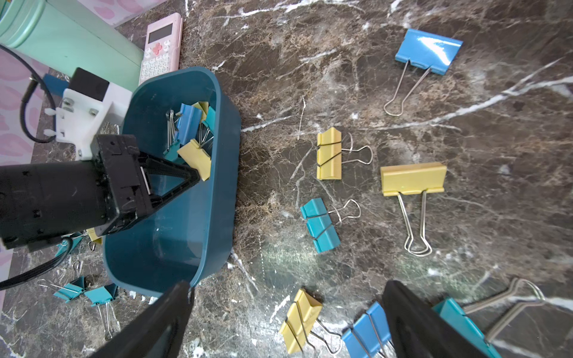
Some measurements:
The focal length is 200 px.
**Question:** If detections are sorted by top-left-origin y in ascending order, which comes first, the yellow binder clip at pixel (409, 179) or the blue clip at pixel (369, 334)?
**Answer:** The yellow binder clip

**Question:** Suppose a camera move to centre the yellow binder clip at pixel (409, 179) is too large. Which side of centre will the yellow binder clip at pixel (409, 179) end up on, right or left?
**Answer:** Left

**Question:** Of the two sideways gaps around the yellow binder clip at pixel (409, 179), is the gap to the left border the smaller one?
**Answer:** No

